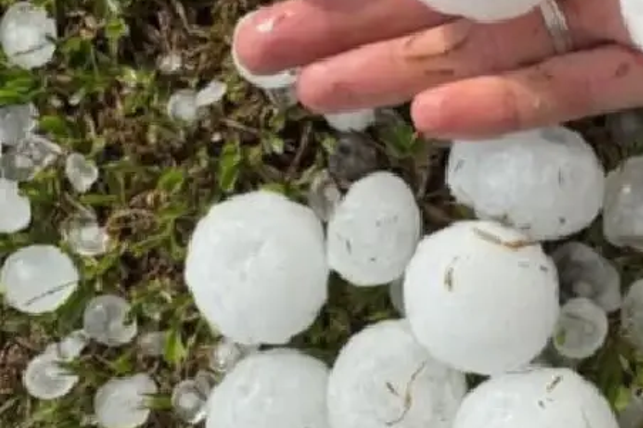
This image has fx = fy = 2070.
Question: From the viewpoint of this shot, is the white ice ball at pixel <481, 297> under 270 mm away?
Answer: No

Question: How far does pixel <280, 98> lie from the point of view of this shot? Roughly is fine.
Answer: Close to 629 mm.

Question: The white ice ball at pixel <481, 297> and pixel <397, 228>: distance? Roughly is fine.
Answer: Around 44 mm, point to point.

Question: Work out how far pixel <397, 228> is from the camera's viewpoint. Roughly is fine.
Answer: 594 mm, roughly.

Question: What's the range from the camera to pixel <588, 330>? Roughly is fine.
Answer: Around 602 mm.

